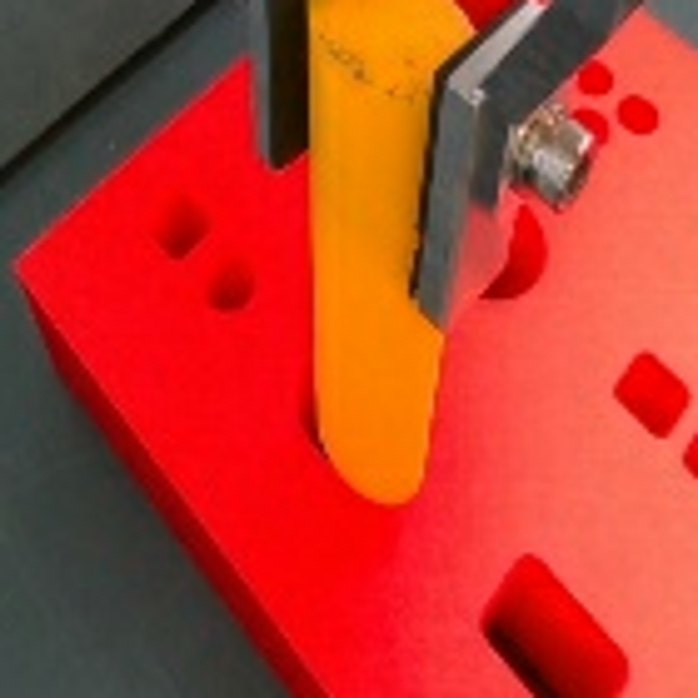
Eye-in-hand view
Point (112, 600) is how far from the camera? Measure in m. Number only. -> 0.259
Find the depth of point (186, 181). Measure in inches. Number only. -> 10.6
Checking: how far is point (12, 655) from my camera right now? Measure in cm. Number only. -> 25.1
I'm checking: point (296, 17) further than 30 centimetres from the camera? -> no
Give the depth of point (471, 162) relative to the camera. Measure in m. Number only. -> 0.117
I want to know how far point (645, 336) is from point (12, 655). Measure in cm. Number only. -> 21.9
